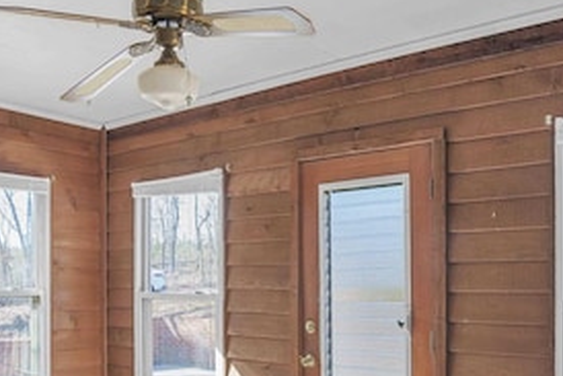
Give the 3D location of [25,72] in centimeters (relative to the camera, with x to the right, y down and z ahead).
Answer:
(-141, -62, 385)

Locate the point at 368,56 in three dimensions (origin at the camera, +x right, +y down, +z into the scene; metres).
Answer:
(0.45, -0.66, 3.49)

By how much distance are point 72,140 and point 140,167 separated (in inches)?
21.3

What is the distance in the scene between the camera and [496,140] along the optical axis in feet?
9.96

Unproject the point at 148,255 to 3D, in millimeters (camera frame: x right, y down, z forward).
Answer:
(-923, 487, 4659)

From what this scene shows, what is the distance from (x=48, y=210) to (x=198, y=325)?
1333 millimetres

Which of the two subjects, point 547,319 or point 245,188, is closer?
point 547,319

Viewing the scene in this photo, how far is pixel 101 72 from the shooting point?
2.60 m

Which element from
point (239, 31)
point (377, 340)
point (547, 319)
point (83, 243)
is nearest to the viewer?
point (239, 31)

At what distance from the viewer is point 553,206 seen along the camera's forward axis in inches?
111

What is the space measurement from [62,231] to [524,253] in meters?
3.17

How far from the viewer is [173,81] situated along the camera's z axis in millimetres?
2260

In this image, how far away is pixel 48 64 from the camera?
12.2 feet

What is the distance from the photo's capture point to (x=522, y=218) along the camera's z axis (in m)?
2.90

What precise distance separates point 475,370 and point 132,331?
2584 mm

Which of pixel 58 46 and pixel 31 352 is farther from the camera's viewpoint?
pixel 31 352

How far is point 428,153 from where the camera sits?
127 inches

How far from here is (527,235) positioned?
9.44 ft

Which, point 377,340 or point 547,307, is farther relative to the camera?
point 377,340

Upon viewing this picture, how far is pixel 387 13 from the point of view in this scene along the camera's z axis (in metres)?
3.00

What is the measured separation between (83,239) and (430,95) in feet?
9.06

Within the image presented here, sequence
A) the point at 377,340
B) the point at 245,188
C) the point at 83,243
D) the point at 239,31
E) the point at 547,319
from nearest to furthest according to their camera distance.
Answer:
the point at 239,31
the point at 547,319
the point at 377,340
the point at 245,188
the point at 83,243

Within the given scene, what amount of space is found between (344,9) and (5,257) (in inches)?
110
